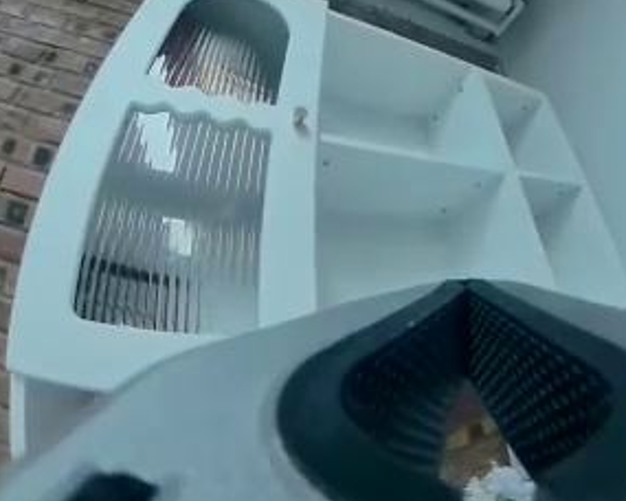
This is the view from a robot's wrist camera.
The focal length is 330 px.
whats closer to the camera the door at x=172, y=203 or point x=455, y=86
door at x=172, y=203
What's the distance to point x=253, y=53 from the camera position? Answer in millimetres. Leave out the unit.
495
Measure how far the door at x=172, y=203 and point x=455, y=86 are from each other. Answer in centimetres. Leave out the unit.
69.1
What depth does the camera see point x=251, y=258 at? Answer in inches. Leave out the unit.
24.5
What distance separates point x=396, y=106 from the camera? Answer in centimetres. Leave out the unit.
81.8
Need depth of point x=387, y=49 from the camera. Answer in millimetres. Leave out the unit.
636
